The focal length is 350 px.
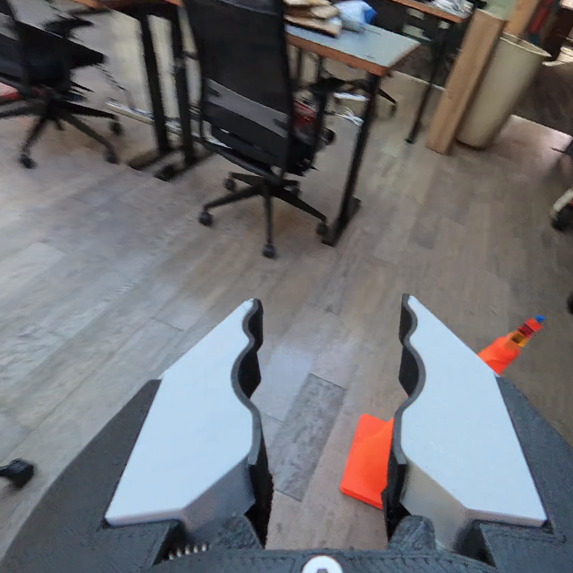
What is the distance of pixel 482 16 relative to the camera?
105.96 inches

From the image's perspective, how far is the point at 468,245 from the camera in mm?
2223

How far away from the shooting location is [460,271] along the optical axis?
200.8 centimetres

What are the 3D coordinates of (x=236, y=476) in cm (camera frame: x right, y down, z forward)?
(-0.9, 3.8, 6.7)

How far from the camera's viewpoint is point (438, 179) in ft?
9.46

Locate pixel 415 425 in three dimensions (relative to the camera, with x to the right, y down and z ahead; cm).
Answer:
(2.9, 3.1, 7.2)

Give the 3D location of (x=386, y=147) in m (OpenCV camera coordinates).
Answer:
(0.910, -1.170, 3.185)

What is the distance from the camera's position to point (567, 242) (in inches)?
96.17

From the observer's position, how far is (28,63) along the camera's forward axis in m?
1.90

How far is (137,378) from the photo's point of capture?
130.0 centimetres

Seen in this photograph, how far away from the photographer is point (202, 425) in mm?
79

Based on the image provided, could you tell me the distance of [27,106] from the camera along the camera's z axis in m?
2.28
